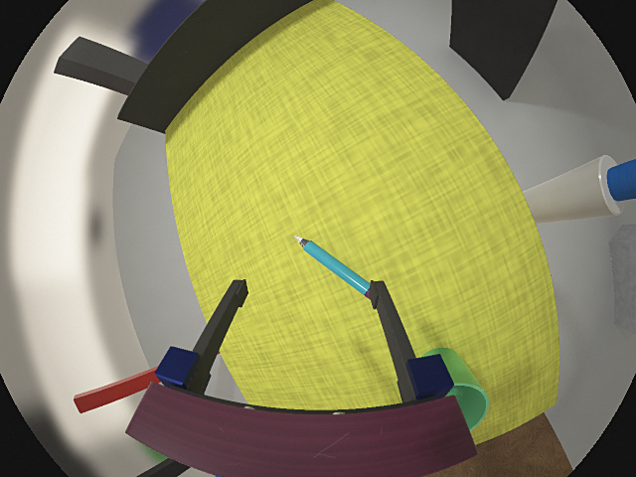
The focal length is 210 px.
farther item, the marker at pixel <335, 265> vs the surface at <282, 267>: The surface at <282, 267>.
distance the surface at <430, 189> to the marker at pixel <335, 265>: 14 cm.
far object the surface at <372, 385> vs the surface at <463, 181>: The surface at <372, 385>.
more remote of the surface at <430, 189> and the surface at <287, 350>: The surface at <287, 350>.
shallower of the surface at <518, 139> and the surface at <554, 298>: The surface at <554, 298>.
